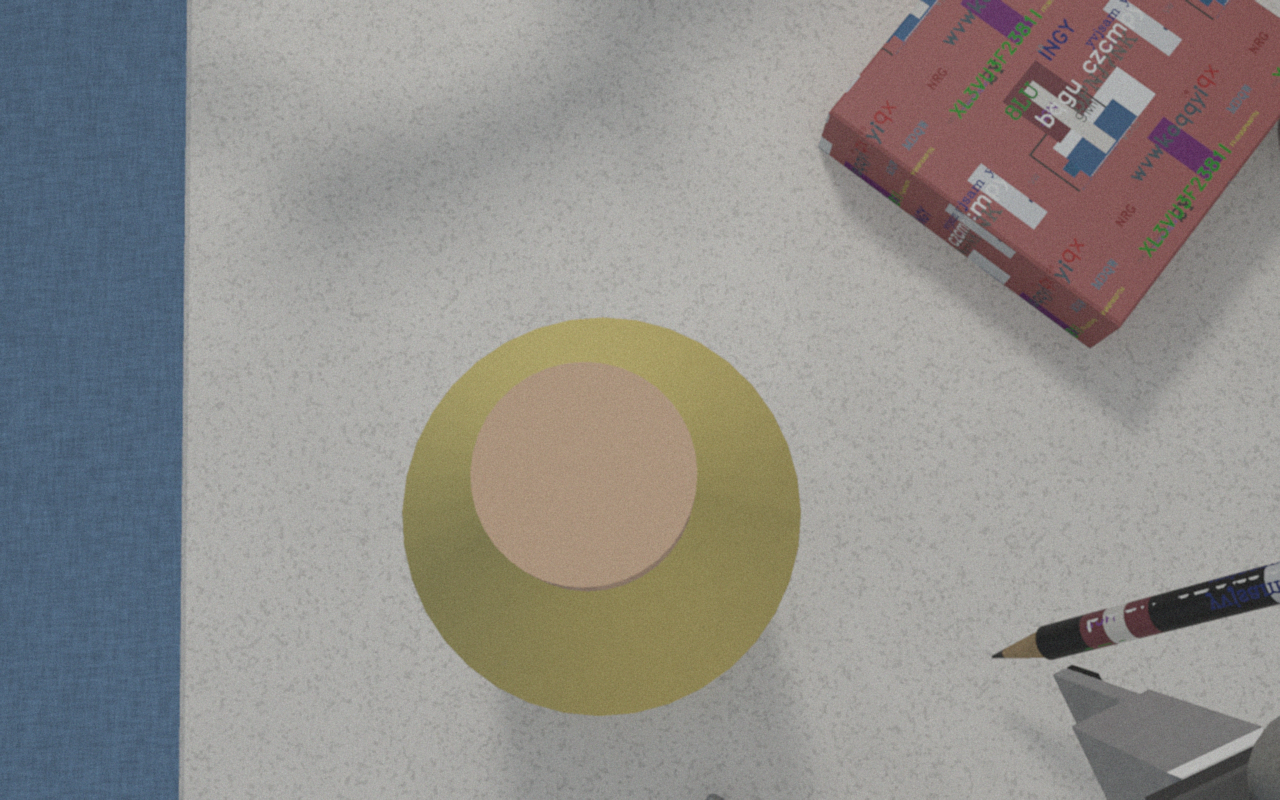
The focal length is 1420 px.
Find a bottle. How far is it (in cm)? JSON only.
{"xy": [601, 516], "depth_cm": 18.6}
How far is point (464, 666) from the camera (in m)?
0.36
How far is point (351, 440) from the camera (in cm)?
36.7
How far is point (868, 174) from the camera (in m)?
0.37
